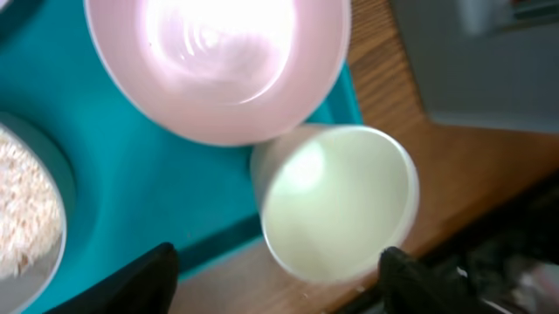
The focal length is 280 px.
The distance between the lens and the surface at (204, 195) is 19.8 centimeters.
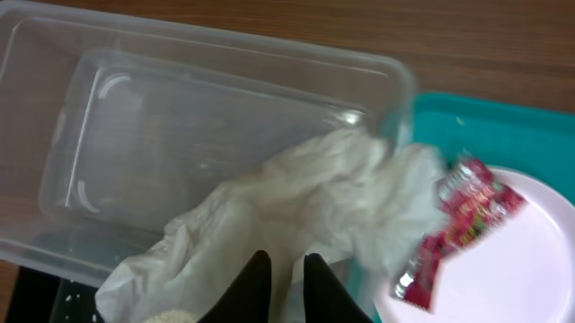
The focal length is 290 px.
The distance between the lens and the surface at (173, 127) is 30.0 centimeters.
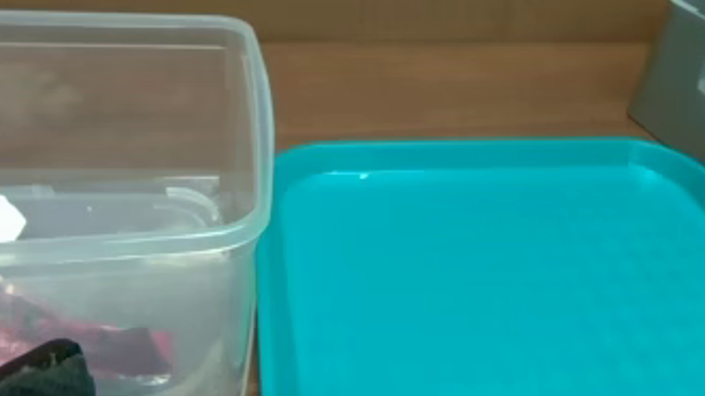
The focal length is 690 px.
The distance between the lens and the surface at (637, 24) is 66.4 centimeters.
